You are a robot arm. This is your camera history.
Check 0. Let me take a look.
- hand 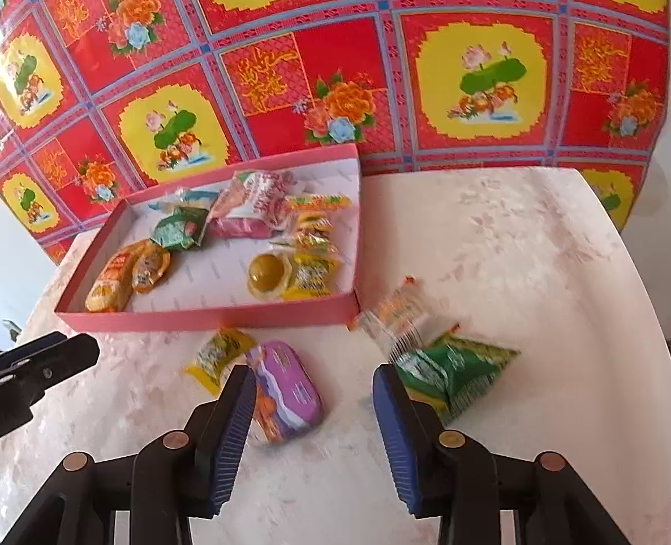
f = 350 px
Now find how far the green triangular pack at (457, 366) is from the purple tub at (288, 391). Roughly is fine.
around 9 cm

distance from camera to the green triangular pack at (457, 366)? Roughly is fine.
around 15 cm

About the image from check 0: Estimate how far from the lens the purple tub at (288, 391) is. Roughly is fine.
around 18 cm

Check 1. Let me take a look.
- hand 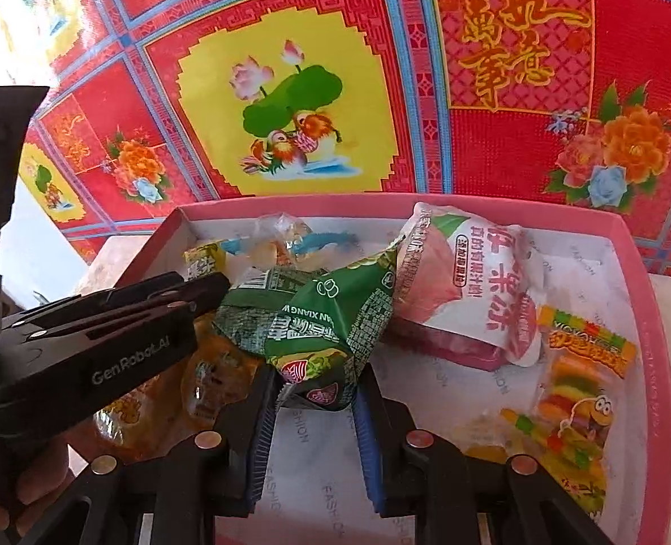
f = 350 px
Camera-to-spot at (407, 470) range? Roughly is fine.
around 7 cm

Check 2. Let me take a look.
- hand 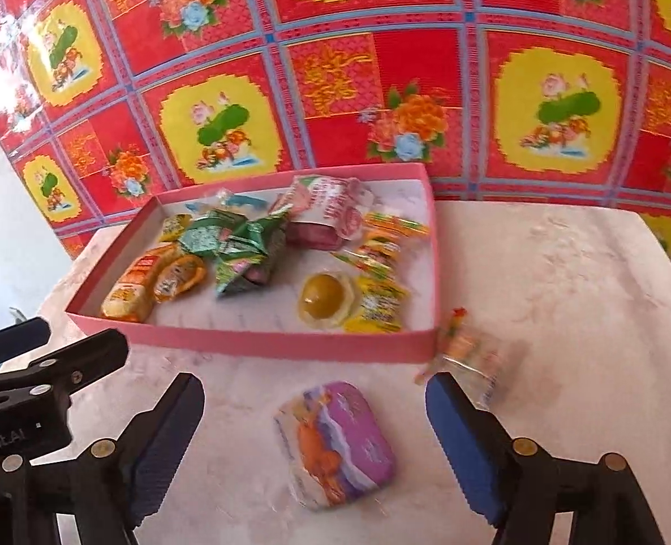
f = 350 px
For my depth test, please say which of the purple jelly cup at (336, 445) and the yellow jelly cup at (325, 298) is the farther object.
the yellow jelly cup

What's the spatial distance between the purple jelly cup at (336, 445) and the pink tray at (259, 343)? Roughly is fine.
around 7 cm

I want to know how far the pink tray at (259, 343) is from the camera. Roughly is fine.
around 19 cm

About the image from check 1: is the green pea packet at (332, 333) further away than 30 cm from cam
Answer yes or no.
no

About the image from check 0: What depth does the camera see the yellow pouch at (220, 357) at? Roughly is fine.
around 20 cm

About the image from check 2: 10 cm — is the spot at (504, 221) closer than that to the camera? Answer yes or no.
no

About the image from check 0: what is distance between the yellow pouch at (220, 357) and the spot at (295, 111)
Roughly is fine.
around 21 cm

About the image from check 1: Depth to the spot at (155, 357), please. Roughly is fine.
around 10 cm

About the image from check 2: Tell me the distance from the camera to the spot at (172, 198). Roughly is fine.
around 34 cm

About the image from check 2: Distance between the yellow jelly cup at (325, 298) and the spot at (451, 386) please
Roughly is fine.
around 12 cm

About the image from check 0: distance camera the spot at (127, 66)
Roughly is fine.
around 24 cm

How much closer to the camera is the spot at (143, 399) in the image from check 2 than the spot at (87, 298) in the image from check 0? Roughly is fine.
10 cm

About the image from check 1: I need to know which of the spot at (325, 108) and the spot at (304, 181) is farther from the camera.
the spot at (304, 181)

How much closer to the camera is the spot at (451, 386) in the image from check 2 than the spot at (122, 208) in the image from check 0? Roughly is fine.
25 cm

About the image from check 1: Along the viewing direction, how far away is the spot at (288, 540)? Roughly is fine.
around 11 cm

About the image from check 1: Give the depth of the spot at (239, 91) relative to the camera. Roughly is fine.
around 15 cm

